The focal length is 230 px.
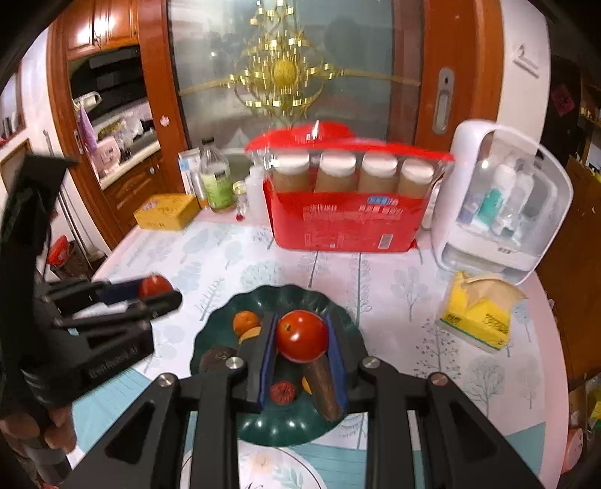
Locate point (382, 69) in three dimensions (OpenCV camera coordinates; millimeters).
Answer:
(176, -412, 349)

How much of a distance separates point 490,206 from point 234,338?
533 millimetres

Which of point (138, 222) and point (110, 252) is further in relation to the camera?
point (110, 252)

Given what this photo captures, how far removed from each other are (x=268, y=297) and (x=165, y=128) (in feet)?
1.886

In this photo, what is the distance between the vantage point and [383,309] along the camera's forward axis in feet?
1.160

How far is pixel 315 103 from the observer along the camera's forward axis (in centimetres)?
43.0

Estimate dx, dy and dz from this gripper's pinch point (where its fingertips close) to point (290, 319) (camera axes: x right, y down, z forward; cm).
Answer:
(-0.7, -0.7, -2.1)

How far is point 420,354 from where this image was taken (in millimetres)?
292

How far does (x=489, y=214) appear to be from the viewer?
13.05 inches

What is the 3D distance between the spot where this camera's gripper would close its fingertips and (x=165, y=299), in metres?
0.107

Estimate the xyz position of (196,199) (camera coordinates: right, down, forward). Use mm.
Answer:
(-284, -160, 561)

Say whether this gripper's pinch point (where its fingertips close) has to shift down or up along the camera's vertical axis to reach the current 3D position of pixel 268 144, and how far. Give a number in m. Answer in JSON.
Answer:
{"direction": "up", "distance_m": 0.206}

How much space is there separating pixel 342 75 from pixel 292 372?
0.566 meters

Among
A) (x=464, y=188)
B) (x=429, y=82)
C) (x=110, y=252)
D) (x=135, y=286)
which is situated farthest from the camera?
(x=110, y=252)

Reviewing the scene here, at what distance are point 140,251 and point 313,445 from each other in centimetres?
56.0

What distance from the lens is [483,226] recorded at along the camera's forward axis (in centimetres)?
32.5

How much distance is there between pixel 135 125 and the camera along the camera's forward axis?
1.099m

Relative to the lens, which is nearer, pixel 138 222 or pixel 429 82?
pixel 429 82

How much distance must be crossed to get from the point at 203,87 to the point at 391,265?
0.624 m

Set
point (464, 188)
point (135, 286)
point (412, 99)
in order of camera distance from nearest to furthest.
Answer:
point (135, 286), point (464, 188), point (412, 99)

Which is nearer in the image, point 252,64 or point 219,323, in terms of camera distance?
point 219,323

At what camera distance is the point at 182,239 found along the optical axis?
0.499 meters

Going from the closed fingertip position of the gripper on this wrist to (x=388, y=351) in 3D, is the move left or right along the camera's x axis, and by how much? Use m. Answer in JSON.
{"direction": "right", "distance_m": 0.128}

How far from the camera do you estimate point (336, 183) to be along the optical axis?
1.075 ft

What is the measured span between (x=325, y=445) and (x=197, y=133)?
28.97 inches

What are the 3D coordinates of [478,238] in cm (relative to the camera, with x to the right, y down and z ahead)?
(30.1, -3.4, 30.4)

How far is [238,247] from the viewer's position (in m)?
0.470
